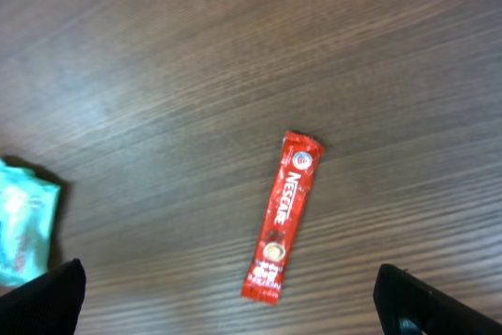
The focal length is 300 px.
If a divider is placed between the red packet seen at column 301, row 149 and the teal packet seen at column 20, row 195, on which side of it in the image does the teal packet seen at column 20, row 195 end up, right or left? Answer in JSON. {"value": "left"}
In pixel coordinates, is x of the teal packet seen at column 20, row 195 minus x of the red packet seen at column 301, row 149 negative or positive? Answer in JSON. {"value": "negative"}
